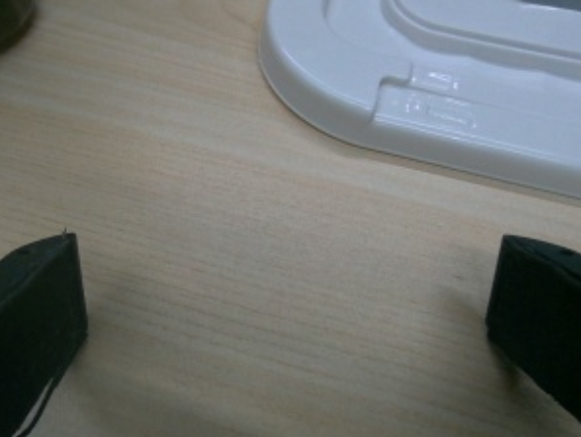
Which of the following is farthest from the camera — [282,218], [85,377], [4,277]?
[282,218]

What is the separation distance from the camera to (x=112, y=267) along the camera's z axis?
9.9cm

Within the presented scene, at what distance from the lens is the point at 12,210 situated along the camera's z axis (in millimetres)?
104

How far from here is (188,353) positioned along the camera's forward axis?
92 millimetres

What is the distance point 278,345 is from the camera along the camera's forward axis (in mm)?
95

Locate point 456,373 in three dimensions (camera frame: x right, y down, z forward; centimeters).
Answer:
(3.6, 3.4, 9.6)

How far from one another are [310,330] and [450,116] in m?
0.067

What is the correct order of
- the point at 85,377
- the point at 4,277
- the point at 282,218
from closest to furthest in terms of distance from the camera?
the point at 4,277
the point at 85,377
the point at 282,218

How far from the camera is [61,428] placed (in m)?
0.083

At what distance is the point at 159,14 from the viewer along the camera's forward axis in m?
0.142

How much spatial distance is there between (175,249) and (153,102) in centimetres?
4.9

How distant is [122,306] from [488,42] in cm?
12.4

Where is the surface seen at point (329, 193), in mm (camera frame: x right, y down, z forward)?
(10, -7, 115)

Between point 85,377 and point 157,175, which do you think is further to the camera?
point 157,175

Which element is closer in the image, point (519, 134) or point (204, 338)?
point (204, 338)

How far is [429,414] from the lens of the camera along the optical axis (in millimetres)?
92

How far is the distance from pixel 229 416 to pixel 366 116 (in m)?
0.080

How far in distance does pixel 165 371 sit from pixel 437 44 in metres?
0.117

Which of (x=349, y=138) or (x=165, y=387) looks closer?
(x=165, y=387)

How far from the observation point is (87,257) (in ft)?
0.329

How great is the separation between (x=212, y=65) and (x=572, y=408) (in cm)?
12.2

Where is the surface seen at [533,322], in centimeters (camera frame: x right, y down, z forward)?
(4.3, 1.8, 7.9)

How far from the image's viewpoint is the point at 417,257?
0.108 meters
